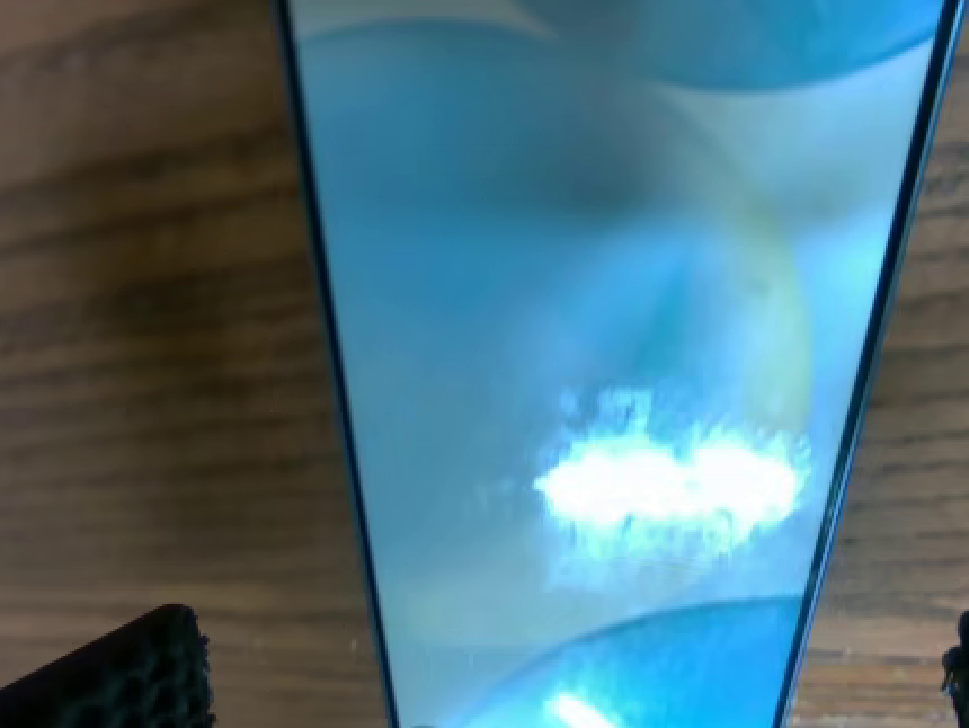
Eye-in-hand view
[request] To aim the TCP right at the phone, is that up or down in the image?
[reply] Up, in the camera frame.
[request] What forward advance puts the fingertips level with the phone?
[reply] 1.8 cm more.
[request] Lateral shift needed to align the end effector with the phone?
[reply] Something like 0.7 cm right.
